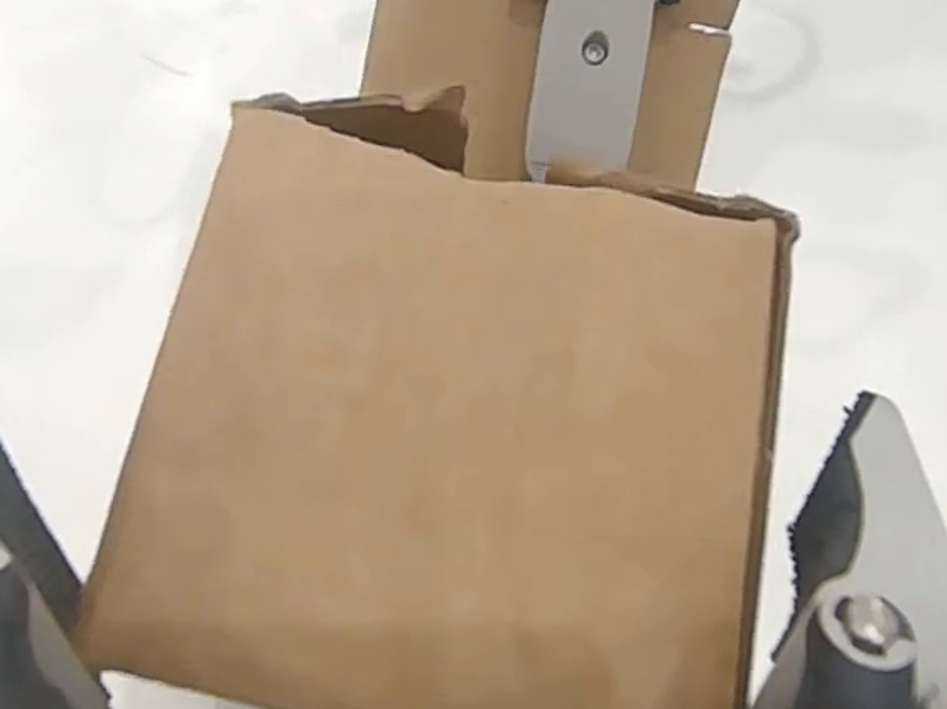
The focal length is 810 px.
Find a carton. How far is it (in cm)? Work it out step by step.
Location: (446, 454)
Opposite edges: (193, 250), (777, 392)
Apparent size = sqrt((777 - 193)^2 + (392 - 250)^2) = 601 px
Physical size: about 8.3 cm
Depth = focal length * physical size / apparent size = 810 * 8.3 / 601 = 11.2 cm
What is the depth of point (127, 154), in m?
0.245
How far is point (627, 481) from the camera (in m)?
0.104
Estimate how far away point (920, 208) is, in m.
0.253
